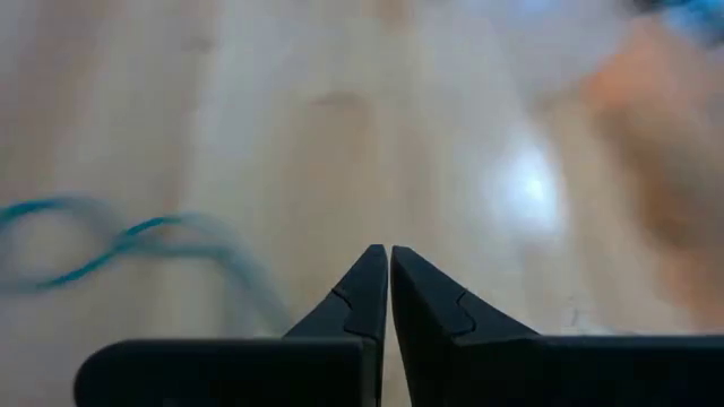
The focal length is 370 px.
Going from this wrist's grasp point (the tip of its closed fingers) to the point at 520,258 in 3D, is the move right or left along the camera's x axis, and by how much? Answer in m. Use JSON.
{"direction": "right", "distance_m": 0.083}

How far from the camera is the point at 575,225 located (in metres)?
0.25

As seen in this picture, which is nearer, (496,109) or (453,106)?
(453,106)

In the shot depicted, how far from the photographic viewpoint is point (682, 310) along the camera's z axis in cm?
25.6

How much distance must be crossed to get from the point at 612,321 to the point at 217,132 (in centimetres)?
25.0

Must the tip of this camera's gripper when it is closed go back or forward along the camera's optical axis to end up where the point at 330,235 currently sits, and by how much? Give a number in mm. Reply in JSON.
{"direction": "forward", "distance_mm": 60}

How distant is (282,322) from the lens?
0.468 ft

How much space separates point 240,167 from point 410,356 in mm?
115

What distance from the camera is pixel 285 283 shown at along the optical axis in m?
0.15

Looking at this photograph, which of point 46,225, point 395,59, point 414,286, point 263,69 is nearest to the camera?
point 414,286

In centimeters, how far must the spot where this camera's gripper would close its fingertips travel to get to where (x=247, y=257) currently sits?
6.9

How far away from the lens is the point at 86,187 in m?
0.14

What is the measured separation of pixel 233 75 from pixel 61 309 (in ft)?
0.41

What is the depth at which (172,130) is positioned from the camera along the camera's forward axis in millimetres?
160

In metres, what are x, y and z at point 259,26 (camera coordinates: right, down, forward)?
(-0.058, -0.101, 0.212)

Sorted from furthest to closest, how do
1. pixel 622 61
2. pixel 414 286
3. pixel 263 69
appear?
pixel 622 61 → pixel 263 69 → pixel 414 286

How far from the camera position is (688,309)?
0.844 feet

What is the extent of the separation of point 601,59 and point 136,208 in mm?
495

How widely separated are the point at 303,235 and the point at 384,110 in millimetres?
101

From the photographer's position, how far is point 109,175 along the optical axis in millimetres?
140

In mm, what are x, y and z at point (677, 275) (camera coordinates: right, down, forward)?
(231, 54, 266)

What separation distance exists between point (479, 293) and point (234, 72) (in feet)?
0.56

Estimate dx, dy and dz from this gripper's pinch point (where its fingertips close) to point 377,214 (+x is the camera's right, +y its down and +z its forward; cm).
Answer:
(-0.2, -1.2, 7.7)

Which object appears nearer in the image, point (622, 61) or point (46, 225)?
point (46, 225)

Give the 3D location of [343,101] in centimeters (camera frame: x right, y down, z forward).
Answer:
(-1.0, -5.8, 21.3)

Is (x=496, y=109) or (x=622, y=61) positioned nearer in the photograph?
(x=496, y=109)

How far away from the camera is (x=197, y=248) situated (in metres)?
0.14
